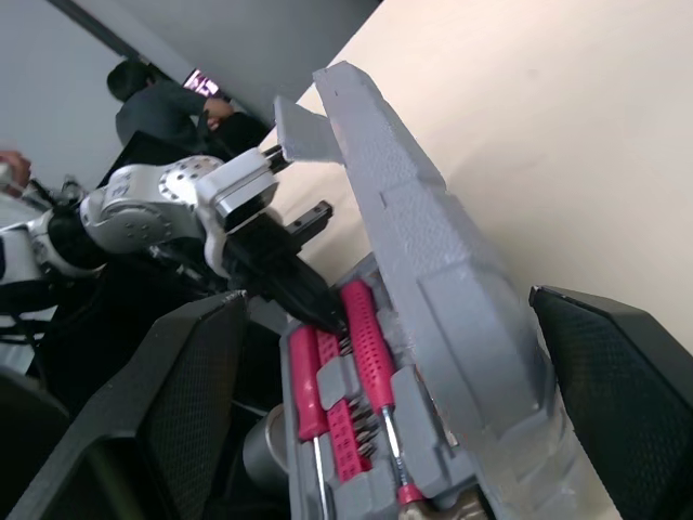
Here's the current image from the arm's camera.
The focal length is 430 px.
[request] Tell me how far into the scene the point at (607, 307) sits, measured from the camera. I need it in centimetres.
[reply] 7.6 cm
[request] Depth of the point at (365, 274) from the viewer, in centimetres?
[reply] 29.5 cm
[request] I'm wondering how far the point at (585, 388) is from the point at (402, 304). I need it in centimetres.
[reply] 3.8 cm
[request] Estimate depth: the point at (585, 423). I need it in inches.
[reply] 3.1 in
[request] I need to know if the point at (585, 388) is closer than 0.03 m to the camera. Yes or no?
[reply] no
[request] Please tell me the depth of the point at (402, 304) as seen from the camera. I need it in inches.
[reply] 3.6 in
